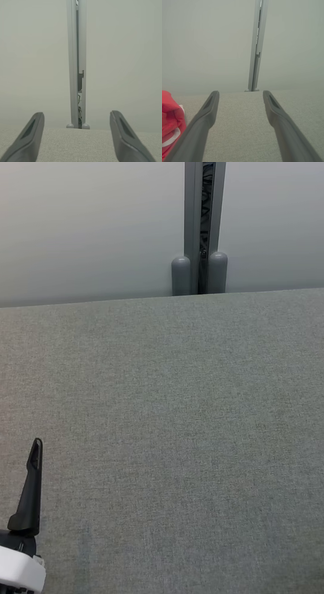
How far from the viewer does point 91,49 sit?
2.277ft

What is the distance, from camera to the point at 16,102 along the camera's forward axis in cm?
76.2

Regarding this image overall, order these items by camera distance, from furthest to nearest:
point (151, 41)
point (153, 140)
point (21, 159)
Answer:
point (151, 41), point (153, 140), point (21, 159)

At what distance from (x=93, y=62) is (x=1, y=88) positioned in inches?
17.53

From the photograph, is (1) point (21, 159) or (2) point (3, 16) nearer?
(1) point (21, 159)

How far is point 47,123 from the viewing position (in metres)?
0.769

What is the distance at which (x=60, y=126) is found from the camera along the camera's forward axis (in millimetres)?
765

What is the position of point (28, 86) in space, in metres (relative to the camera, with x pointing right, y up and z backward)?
(-0.240, -0.027, -0.741)

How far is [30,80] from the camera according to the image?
0.736 metres

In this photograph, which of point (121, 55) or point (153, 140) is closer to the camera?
point (153, 140)

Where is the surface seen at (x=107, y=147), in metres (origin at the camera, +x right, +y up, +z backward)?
(0.063, -0.159, -0.375)

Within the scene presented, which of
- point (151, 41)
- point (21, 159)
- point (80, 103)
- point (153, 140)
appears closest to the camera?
point (21, 159)

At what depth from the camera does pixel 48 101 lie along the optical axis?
74.7 cm

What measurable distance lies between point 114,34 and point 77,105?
1.101 feet

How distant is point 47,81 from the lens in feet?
2.395

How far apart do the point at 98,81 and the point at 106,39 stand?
0.171 m

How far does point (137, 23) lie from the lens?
654 millimetres

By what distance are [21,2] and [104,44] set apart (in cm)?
36.7

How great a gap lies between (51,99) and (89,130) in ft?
1.049

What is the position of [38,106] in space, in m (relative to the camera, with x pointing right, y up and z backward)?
(-0.200, -0.120, -0.756)

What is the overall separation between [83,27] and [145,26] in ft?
0.771

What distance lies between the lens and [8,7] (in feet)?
2.249
